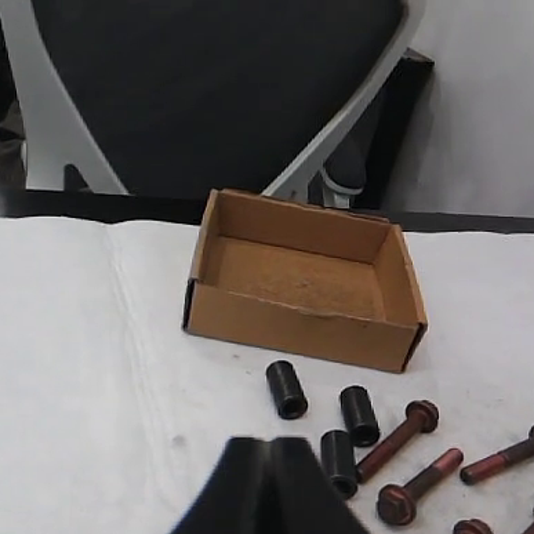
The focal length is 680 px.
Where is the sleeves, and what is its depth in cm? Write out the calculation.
Location: (290, 388)
Edges: (274, 362), (296, 418)
Span in the image = √((296 - 274)² + (418 - 362)²) = 60 px
Real span ≈ 3.7 cm
Depth = focal length × real span / span in the image = 680 × 3.7 / 60 = 41.9 cm
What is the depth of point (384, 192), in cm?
175.5
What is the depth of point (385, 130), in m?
1.66
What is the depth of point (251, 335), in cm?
43.5
